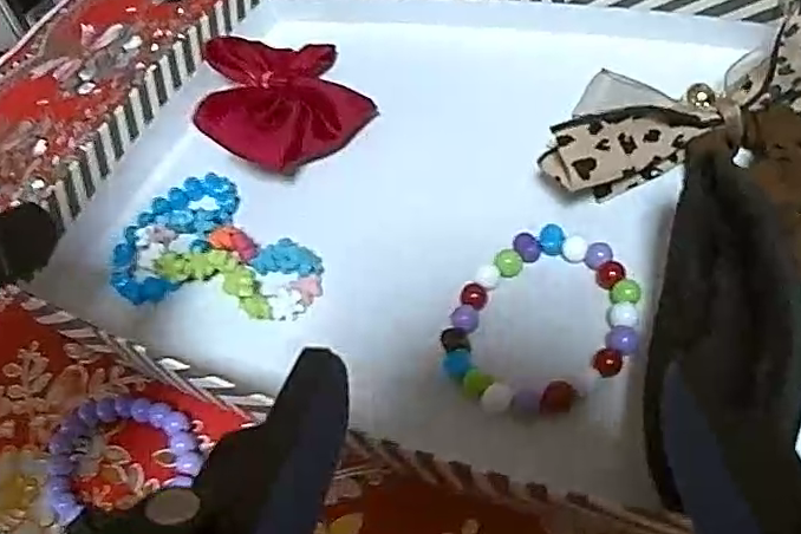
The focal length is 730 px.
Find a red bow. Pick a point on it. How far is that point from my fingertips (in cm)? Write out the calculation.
Where the fingertips would meet: at (504, 381), depth ≈ 12.9 cm
Red bow: at (278, 116), depth ≈ 30.5 cm
Forward = object depth − fingertip depth = 30.5 − 12.9 = 17.6 cm
Right of the fingertips ≈ -9.7 cm
Down from the fingertips ≈ -6.5 cm
Distance = √(forward² + right² + down²) = √(17.6² + (-9.7)² + (-6.5)²) = 21.1 cm
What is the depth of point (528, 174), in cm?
28.7
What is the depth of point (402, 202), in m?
0.289
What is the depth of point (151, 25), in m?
0.458
